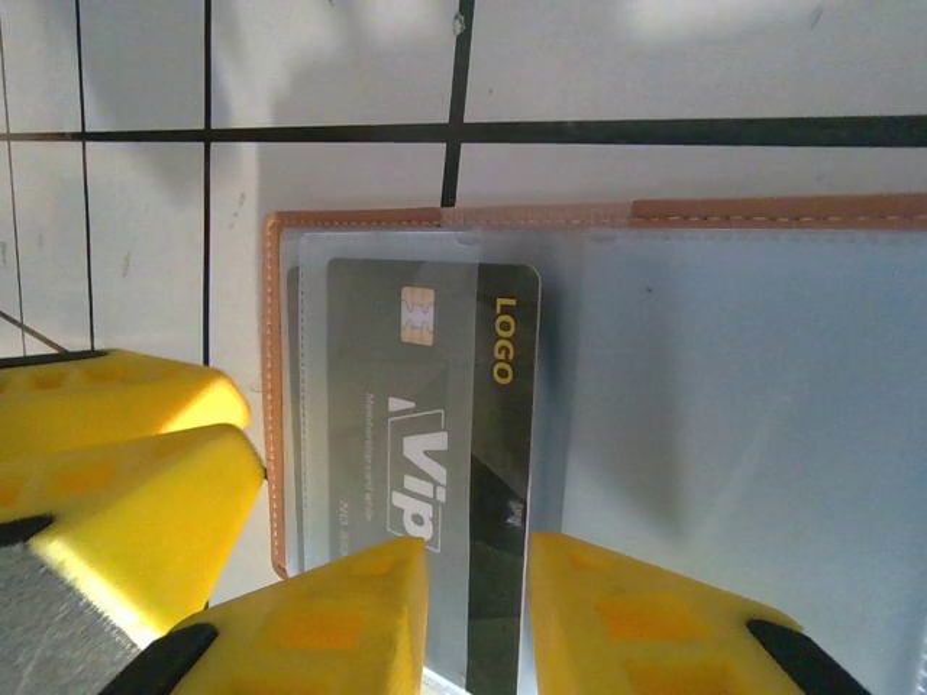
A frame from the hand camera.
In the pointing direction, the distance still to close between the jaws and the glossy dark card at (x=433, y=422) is 2.6 cm.
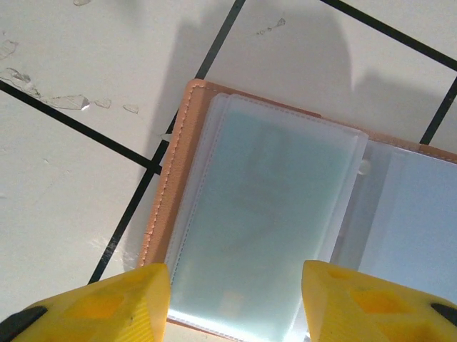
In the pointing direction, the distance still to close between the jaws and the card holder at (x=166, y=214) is 3.5 cm.
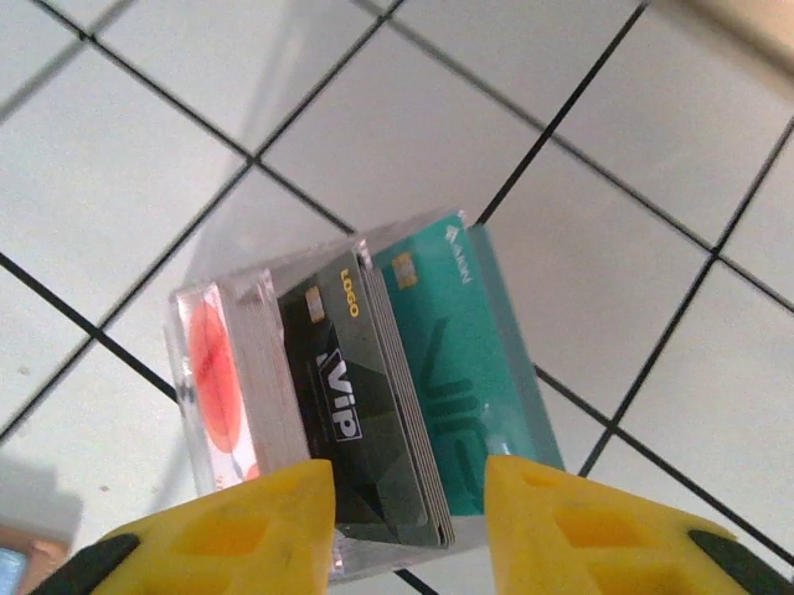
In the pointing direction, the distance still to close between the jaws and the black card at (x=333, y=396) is 6.4 cm.
